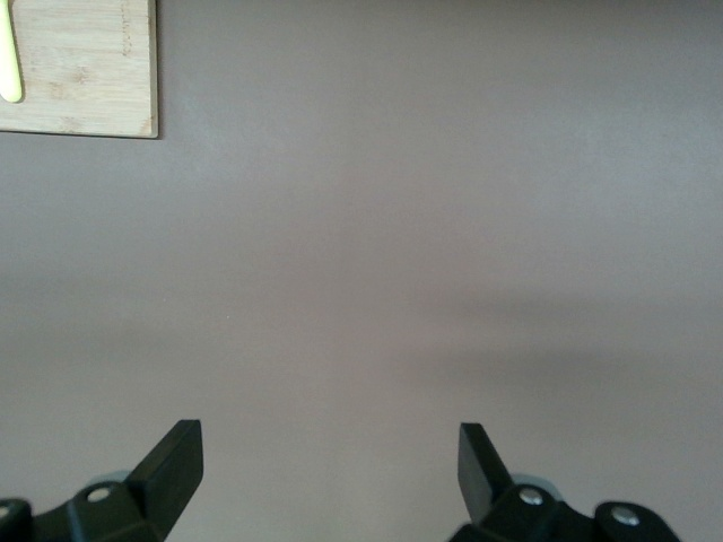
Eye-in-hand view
The 3D distance between the surface at (606,496) and the surface at (503,342) comes to 26.7 centimetres.
The range from the camera to the surface at (41,22) is 49.0 centimetres.
The camera sees the surface at (562,132) at a depth of 51.3 centimetres.
In camera coordinates, the surface at (246,328) has a depth of 56.1 centimetres.
Relative to the camera, the surface at (606,496) sits at a depth of 59.2 centimetres.
